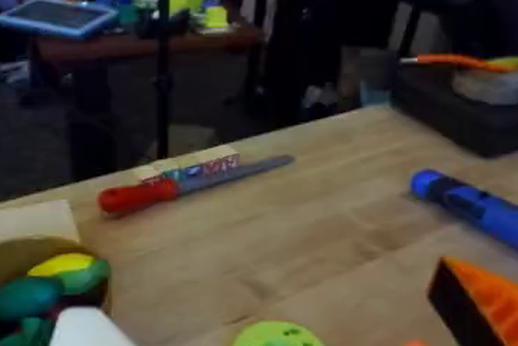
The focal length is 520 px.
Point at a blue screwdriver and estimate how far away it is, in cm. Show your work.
Location: (512, 224)
Edges: (493, 236), (509, 202)
Size in pixels = sqrt((509 - 493)**2 + (236 - 202)**2) = 38 px
Real size ~ 4.4 cm
Depth = focal length * real size / size in pixels = 520 * 4.4 / 38 = 60.2 cm
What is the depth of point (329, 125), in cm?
87.3
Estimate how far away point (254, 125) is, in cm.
274.9
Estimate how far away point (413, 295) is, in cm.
55.7
